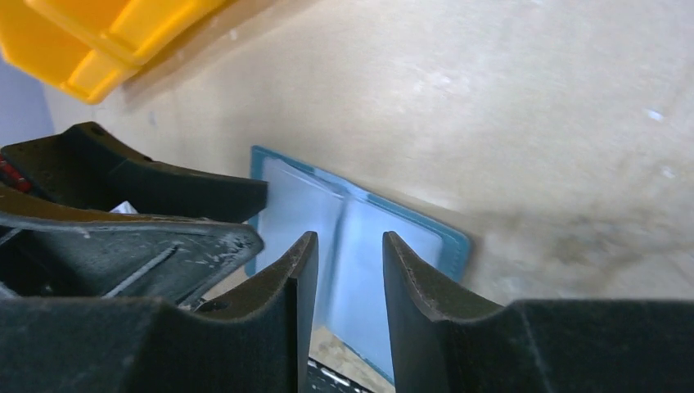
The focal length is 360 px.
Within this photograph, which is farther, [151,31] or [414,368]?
[151,31]

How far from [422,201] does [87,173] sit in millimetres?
189

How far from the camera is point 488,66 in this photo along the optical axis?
14.0 centimetres

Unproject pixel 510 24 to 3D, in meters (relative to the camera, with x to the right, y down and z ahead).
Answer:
(0.058, -0.066, 0.131)

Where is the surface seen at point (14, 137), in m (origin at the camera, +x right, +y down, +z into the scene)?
(-0.514, -0.098, 0.532)

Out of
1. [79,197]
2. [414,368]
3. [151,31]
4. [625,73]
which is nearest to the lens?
[414,368]

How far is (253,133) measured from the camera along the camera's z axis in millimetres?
240

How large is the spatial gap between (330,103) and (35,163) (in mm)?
152

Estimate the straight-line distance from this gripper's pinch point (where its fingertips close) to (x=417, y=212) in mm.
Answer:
44

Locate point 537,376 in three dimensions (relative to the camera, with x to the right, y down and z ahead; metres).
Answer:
(0.016, 0.016, 0.032)

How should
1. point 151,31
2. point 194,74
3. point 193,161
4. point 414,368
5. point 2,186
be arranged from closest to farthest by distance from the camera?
point 414,368 → point 2,186 → point 151,31 → point 194,74 → point 193,161

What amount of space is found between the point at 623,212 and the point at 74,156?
0.879ft

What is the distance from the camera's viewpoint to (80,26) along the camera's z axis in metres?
0.23

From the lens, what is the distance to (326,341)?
0.25 meters

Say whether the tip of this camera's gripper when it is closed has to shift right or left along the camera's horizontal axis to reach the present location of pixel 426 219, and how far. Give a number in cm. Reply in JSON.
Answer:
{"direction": "right", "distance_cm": 3.7}

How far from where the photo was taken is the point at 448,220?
168mm

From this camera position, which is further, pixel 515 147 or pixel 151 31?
pixel 151 31

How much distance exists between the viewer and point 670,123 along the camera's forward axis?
11.1 cm

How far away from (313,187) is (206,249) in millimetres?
81

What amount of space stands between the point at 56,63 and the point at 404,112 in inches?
12.90

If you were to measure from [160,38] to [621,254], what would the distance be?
269 millimetres

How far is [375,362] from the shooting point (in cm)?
22.1

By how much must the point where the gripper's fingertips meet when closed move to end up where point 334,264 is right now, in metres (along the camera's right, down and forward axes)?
(-0.010, 0.021, 0.061)

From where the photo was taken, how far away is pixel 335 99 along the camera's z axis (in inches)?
7.48

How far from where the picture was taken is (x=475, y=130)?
14.9 centimetres

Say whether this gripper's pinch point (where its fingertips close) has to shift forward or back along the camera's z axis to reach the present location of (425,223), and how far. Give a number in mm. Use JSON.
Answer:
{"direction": "forward", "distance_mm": 24}

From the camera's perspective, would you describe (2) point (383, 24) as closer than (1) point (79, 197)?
Yes
